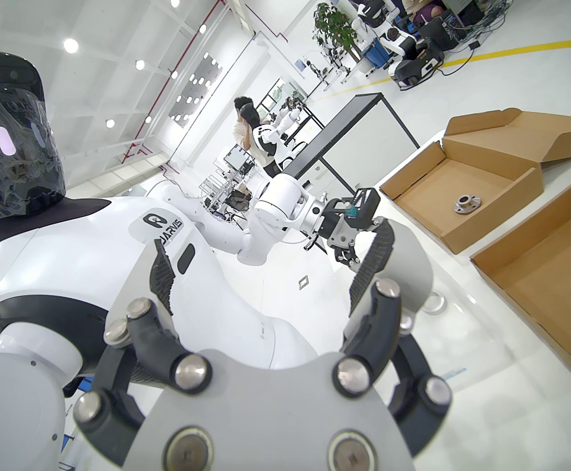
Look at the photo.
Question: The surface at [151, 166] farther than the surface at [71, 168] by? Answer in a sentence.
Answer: The surface at [151, 166] is farther by 120 cm.

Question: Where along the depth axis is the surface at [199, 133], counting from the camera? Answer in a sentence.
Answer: Its depth is about 539 cm.

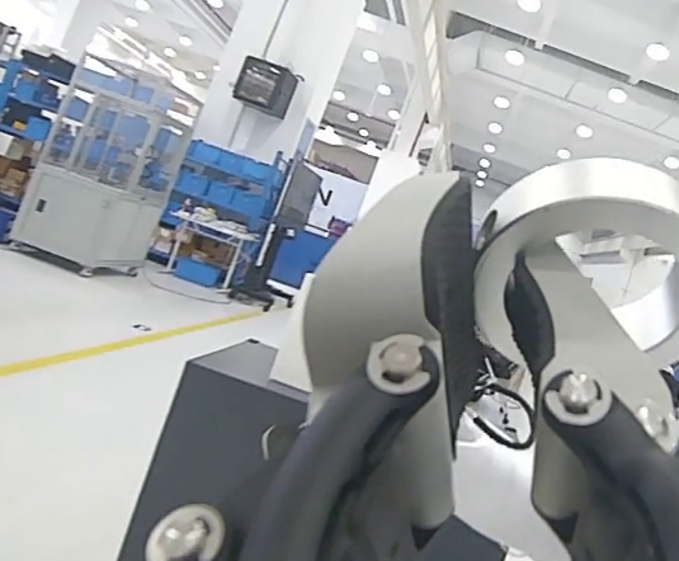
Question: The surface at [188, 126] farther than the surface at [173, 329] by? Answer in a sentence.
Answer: The surface at [188, 126] is farther by 151 cm.

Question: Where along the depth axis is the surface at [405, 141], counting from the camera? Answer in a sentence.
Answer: Its depth is about 768 cm.

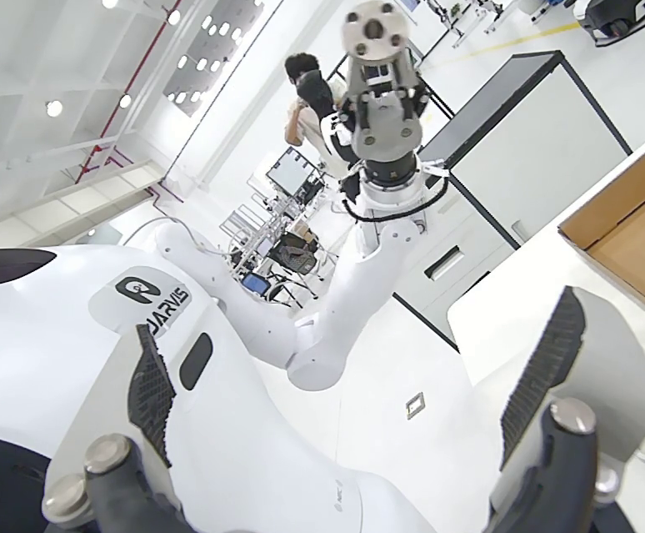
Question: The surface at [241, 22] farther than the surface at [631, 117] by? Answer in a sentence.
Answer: The surface at [241, 22] is farther by 330 cm.

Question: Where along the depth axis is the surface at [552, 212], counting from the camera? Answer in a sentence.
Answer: Its depth is about 108 cm.

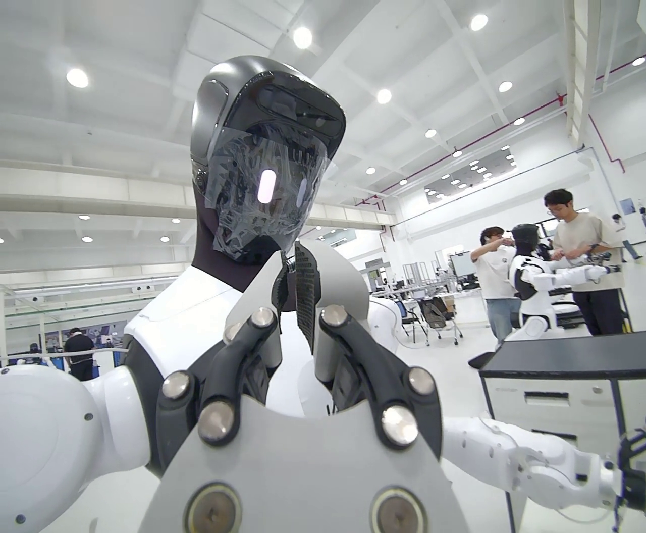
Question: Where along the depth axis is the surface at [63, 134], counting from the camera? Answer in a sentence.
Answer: Its depth is about 321 cm.

